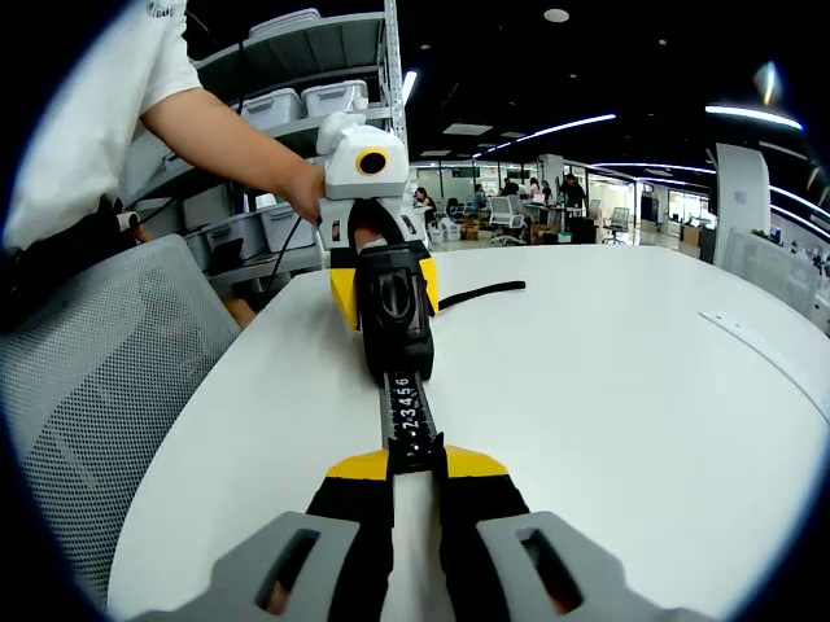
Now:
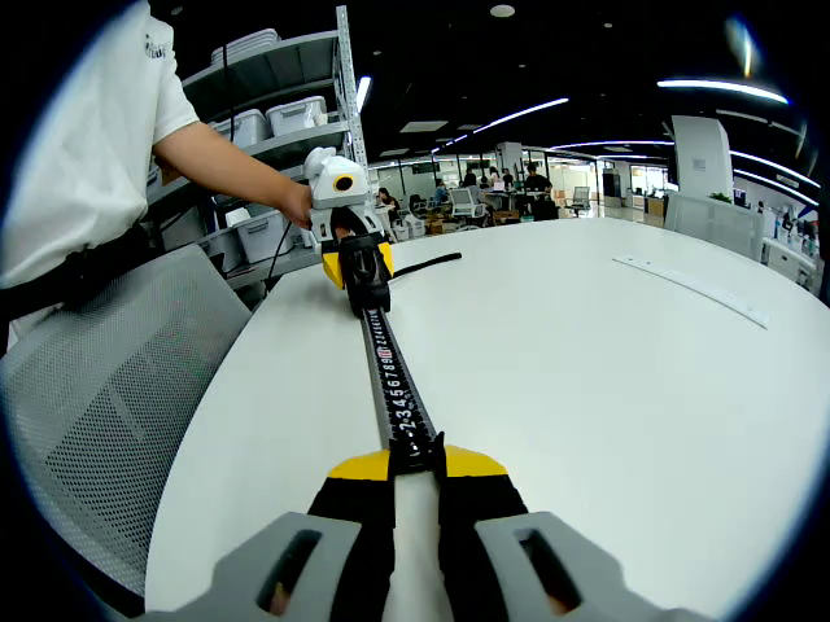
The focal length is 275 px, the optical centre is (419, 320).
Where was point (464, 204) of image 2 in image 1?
[503, 213]
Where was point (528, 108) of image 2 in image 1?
[574, 121]
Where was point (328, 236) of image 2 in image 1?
[343, 241]
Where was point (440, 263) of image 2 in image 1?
[497, 292]
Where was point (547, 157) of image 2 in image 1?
[588, 174]
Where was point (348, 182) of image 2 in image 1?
[379, 161]
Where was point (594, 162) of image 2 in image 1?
[634, 183]
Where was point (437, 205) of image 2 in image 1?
[475, 211]
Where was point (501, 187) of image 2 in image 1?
[540, 199]
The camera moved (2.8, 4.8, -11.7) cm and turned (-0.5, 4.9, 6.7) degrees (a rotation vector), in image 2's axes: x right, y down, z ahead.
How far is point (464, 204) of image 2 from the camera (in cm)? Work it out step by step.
Match in image 1: (503, 213)
Lens distortion: too large to triangulate
Depth ≈ 439.6 cm
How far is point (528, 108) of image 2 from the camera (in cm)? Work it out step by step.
Match in image 1: (574, 121)
Lens distortion: too large to triangulate
Depth ≈ 361.6 cm
